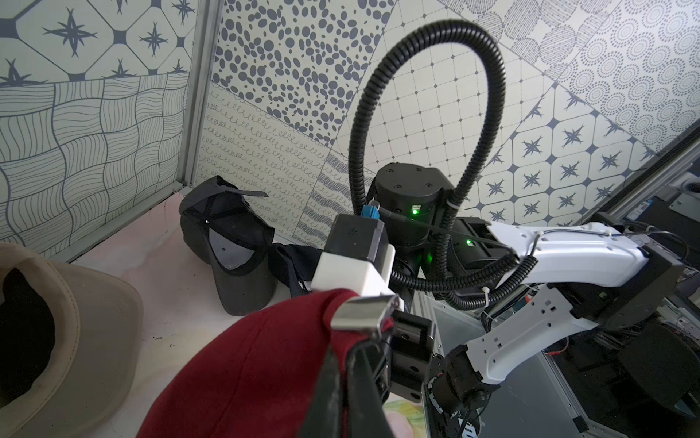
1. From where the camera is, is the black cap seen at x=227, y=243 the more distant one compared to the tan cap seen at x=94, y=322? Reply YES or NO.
YES
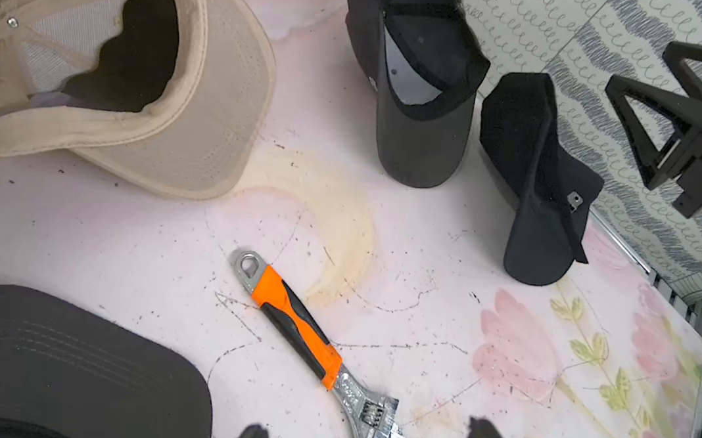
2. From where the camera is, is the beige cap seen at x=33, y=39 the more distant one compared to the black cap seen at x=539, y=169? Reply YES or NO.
NO
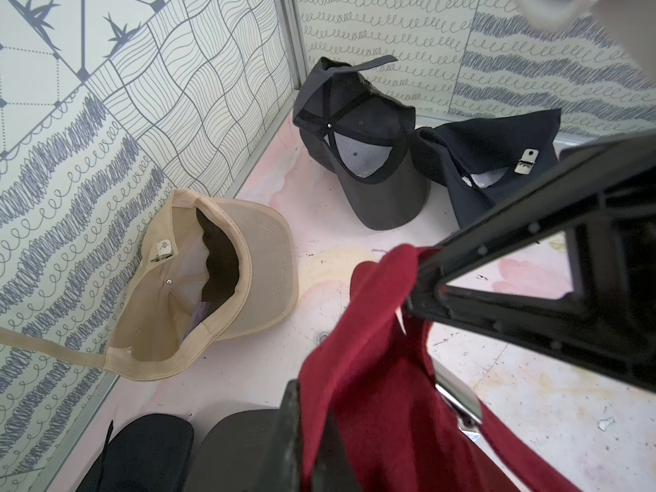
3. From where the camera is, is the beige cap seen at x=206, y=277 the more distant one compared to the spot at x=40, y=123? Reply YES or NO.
YES
